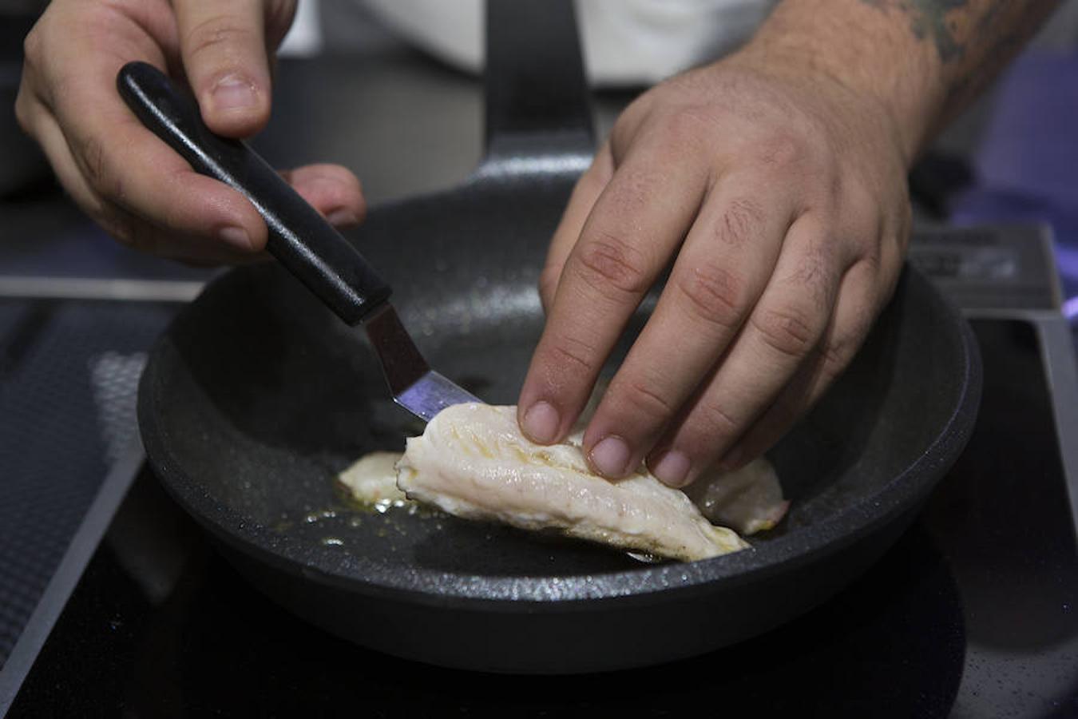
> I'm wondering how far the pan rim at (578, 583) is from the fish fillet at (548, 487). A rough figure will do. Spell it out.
Seven centimetres.
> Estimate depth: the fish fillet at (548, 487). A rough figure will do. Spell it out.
Fifty centimetres.
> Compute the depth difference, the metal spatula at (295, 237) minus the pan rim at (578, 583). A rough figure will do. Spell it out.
Nine centimetres.
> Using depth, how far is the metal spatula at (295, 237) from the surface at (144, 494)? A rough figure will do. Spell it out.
Twelve centimetres.
